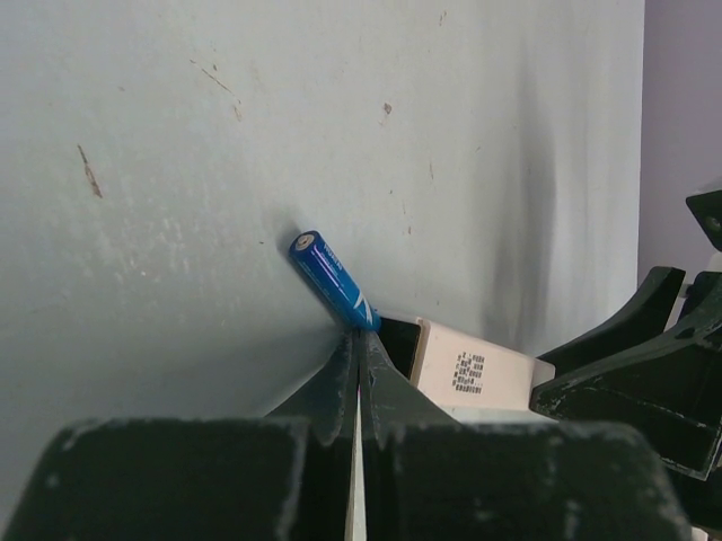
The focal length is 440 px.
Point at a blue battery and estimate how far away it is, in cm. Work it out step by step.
Location: (309, 250)
Edges: (323, 294), (347, 274)
Span in the image = sqrt((347 - 323)^2 + (294 - 274)^2) = 31 px
Actual span: about 1.0 cm
Depth = focal length * actual span / span in the image = 440 * 1.0 / 31 = 14.2 cm
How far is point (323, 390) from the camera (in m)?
0.09
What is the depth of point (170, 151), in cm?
10.6
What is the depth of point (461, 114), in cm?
21.2
